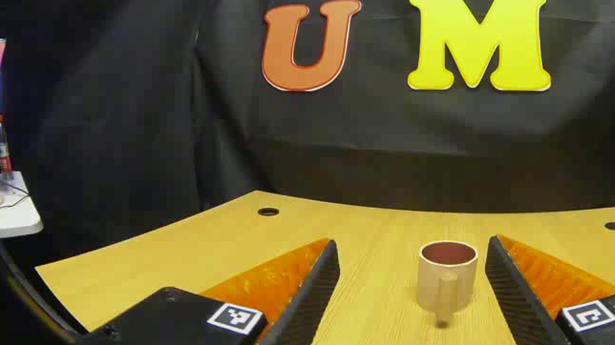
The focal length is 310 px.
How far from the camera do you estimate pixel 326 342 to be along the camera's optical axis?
308 mm

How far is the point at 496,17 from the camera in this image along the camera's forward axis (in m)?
0.48

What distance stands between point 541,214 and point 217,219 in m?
0.71

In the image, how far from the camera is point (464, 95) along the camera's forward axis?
564mm

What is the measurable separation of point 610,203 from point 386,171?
0.57m

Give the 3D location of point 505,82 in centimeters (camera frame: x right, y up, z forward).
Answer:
(40.6, 20.9, 50.9)

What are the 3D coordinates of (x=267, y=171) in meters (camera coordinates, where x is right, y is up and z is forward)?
(-0.108, 0.002, 0.827)

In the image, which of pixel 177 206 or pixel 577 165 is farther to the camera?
pixel 177 206

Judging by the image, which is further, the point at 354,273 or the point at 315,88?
the point at 315,88

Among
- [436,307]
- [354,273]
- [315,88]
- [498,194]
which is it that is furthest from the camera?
[315,88]

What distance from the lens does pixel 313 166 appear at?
2.513 feet

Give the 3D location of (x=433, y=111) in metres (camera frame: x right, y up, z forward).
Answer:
(0.269, 0.147, 0.605)

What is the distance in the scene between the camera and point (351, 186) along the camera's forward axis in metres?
0.74

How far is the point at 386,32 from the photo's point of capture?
2.081ft

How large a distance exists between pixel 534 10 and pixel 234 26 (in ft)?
2.59

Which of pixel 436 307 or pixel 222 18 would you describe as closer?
pixel 436 307

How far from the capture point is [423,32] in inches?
22.71

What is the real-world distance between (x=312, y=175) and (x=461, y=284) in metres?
0.52

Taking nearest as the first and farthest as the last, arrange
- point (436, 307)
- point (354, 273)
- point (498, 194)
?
1. point (436, 307)
2. point (354, 273)
3. point (498, 194)

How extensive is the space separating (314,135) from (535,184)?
1.763ft

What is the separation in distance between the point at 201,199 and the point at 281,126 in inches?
14.88

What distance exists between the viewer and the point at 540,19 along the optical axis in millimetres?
430

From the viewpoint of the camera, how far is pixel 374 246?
0.53m
